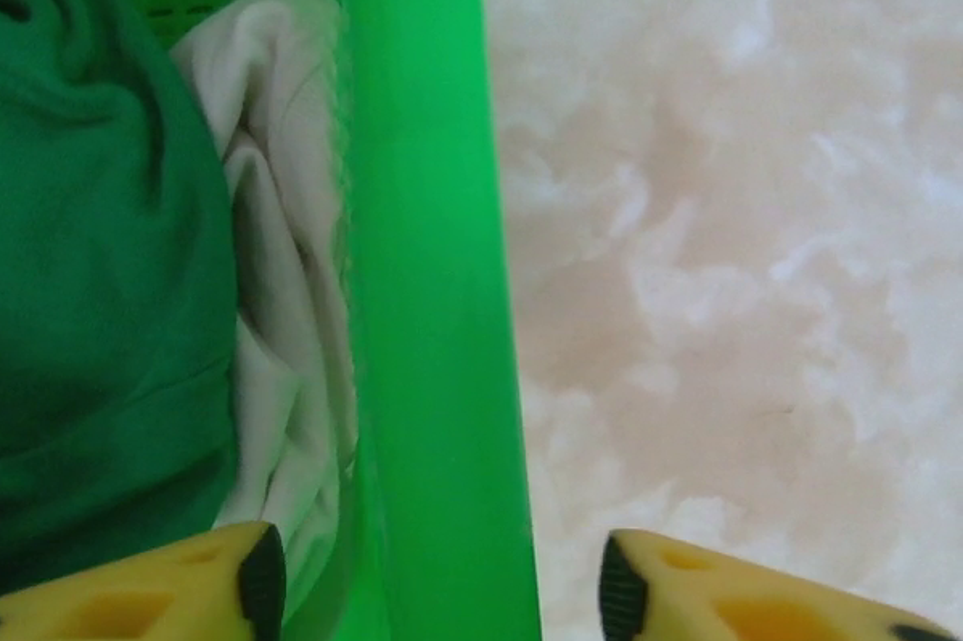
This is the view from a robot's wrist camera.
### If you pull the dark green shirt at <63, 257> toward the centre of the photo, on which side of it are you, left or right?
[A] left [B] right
B

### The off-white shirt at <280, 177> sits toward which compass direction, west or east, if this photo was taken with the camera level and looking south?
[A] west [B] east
B

